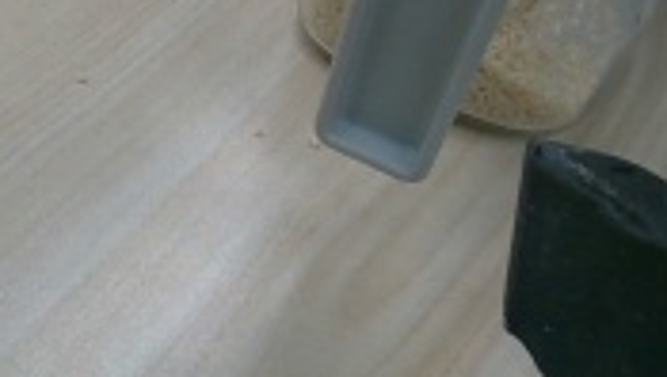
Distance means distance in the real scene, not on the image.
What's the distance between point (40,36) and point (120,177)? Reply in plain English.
The distance separating point (40,36) and point (120,177) is roughly 4.7 centimeters.
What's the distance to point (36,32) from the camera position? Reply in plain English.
From the lens, point (36,32) is about 19.1 centimeters away.
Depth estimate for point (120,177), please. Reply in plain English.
The z-distance from the camera to point (120,177) is 17.3 centimeters.
